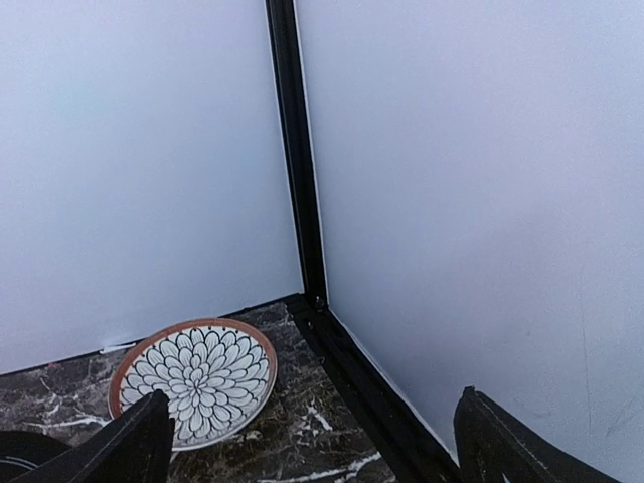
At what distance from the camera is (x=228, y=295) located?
53.1 centimetres

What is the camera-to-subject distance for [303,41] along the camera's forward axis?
14.72 inches

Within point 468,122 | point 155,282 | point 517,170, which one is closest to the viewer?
point 517,170

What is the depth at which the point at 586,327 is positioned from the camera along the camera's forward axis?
0.471 ft

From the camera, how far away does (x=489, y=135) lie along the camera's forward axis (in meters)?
0.180

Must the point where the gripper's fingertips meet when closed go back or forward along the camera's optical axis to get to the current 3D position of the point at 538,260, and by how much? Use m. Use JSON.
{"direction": "forward", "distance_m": 0.076}

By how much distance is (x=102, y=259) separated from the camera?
16.83 inches

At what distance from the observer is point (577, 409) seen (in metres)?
0.152

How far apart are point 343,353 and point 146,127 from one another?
38.5 centimetres

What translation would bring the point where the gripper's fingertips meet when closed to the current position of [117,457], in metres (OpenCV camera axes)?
(-0.047, -0.001, -0.032)

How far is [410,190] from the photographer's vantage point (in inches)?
10.82

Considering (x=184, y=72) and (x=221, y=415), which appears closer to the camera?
(x=221, y=415)

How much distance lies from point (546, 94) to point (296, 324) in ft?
1.361

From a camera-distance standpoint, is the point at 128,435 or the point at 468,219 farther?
the point at 468,219

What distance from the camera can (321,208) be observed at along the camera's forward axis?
18.86 inches

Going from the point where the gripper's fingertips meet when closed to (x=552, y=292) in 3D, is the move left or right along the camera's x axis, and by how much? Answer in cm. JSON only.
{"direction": "right", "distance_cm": 13.7}

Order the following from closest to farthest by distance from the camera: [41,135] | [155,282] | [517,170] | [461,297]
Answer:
[517,170] < [461,297] < [41,135] < [155,282]

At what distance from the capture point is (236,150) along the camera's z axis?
452 millimetres

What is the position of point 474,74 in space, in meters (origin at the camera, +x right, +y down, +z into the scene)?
(0.096, -0.100, 0.174)

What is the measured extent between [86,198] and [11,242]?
139 mm

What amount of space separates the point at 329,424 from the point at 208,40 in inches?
18.64

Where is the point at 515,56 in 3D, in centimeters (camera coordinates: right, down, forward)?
(10.7, -9.8, 14.2)

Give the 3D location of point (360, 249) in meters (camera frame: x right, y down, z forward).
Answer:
(0.055, 0.008, 0.396)

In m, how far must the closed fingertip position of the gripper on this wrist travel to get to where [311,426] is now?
0.264

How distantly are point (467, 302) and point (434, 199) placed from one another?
0.082 meters

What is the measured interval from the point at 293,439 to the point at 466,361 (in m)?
0.184

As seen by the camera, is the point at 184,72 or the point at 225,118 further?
the point at 225,118
